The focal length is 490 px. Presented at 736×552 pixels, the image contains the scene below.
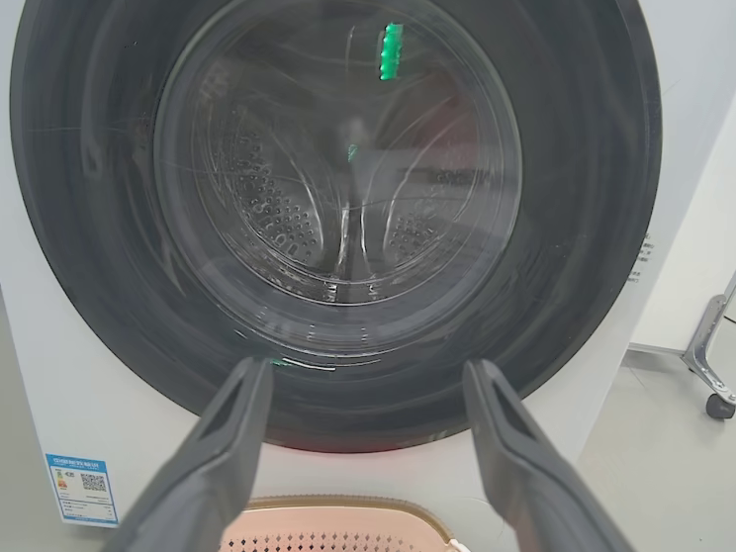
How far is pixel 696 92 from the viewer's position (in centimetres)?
35.9

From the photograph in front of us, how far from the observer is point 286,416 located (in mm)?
436

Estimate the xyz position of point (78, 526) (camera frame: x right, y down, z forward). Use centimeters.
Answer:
(-32.4, 28.0, 52.0)

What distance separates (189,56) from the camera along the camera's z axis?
1.184 ft

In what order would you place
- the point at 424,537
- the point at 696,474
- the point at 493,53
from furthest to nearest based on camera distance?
1. the point at 696,474
2. the point at 424,537
3. the point at 493,53

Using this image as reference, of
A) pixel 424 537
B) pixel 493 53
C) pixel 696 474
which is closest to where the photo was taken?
pixel 493 53

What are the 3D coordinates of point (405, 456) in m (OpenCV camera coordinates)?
(0.039, 0.185, 0.485)

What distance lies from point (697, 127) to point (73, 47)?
1.456ft

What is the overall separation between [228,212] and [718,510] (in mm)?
823

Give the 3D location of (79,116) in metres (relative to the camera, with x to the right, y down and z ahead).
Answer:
(-0.203, -0.113, 0.356)

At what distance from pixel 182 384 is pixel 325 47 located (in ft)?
0.995

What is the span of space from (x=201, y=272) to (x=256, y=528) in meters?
0.261

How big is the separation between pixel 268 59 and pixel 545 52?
0.196m

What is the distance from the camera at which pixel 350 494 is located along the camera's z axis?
50.0 centimetres

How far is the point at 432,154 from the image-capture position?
15.89 inches

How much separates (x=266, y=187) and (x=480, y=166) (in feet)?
0.587

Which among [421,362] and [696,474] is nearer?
[421,362]

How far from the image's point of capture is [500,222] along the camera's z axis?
1.302 ft

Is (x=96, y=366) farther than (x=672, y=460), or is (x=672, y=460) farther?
(x=672, y=460)

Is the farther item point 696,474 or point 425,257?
point 696,474

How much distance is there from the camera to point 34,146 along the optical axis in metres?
0.339

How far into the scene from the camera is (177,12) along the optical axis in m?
0.340

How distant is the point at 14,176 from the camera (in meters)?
0.376
